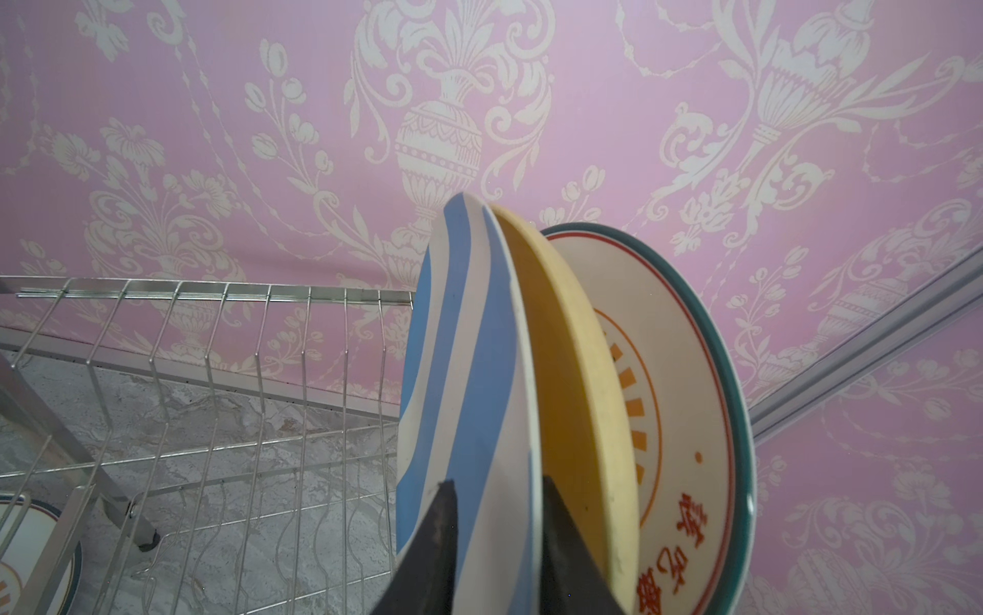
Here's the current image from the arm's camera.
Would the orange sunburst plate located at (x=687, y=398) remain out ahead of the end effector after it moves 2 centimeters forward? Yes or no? Yes
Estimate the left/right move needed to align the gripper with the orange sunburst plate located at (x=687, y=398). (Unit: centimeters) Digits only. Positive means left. -7.2
